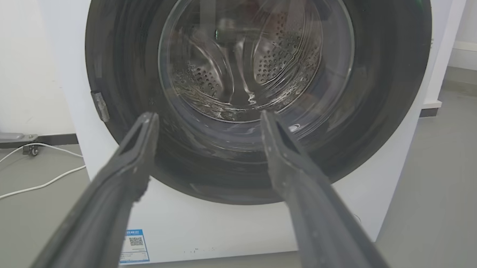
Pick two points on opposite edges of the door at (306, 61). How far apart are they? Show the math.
True size ≈ 49.0 cm
Edges: (85, 61), (426, 61)
Apparent size = 426 - 85 = 341 px
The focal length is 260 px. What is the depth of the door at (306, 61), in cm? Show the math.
Depth = focal length · true size / apparent size = 260 · 49.0 / 341 = 37.4 cm
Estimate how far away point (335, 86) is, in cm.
45.0
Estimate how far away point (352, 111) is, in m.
0.42
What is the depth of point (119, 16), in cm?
34.8
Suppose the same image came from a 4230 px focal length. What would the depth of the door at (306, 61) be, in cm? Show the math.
Depth = focal length · true size / apparent size = 4230 · 49.0 / 341 = 607.8 cm
